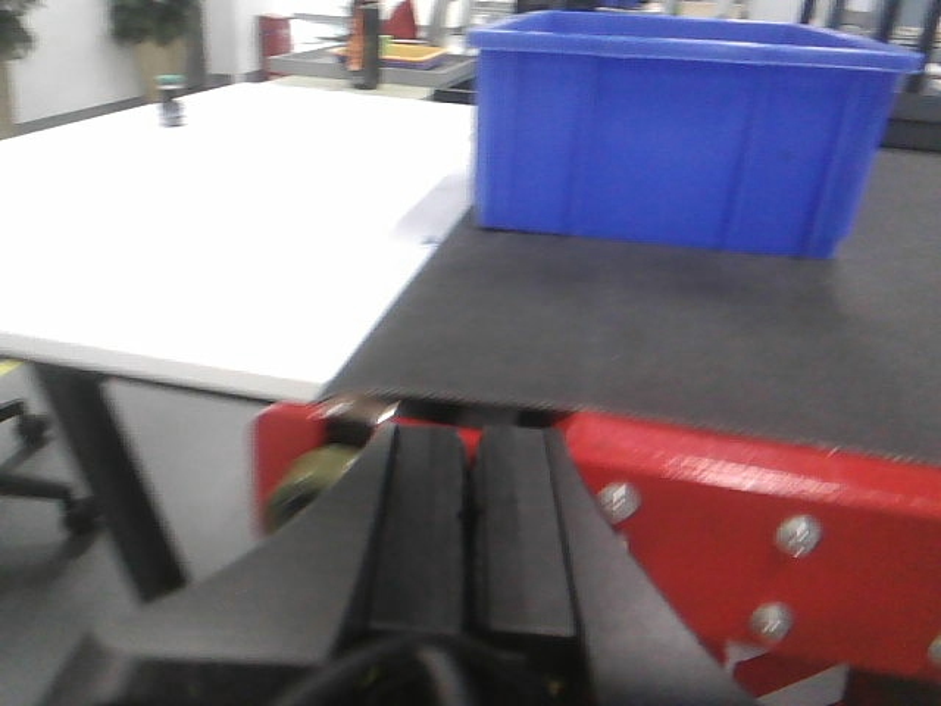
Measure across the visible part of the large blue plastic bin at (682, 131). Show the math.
True span ≈ 30.7 cm
Endpoints: (478, 117), (877, 146)
Apparent span = √((877 − 478)² + (146 − 117)²) = 400 px
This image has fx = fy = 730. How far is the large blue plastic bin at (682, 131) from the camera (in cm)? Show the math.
Depth = focal length × true span ÷ apparent span = 730 × 30.7 ÷ 400 = 56.0 cm
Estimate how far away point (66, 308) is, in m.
0.554
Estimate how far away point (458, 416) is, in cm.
39.4
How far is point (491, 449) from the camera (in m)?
0.114
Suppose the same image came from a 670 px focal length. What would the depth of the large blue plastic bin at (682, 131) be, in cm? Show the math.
Depth = focal length × true span ÷ apparent span = 670 × 30.7 ÷ 400 = 51.4 cm
